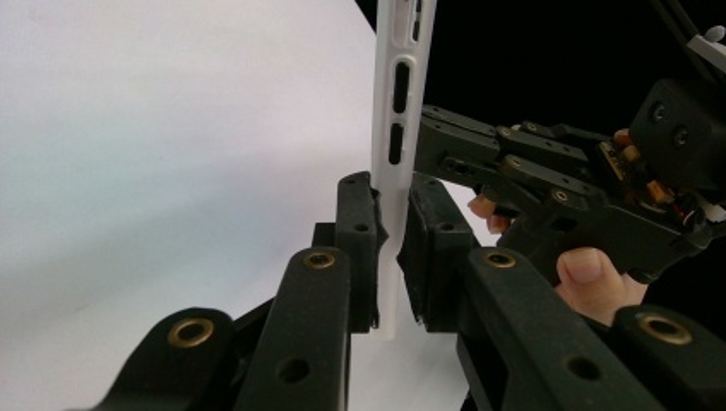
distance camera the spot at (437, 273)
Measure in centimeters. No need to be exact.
8 centimeters
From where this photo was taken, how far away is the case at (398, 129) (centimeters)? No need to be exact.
9 centimeters
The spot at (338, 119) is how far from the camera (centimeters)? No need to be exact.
37 centimeters
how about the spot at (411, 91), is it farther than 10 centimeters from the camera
no
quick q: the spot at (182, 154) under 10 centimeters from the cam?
no
